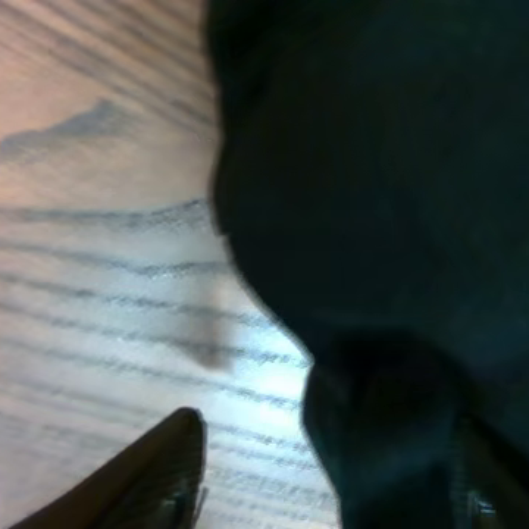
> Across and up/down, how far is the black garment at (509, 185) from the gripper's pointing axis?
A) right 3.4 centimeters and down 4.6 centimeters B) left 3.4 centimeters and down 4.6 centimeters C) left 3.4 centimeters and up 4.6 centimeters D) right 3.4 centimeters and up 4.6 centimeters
D
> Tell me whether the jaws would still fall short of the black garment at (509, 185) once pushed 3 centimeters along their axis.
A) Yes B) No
B
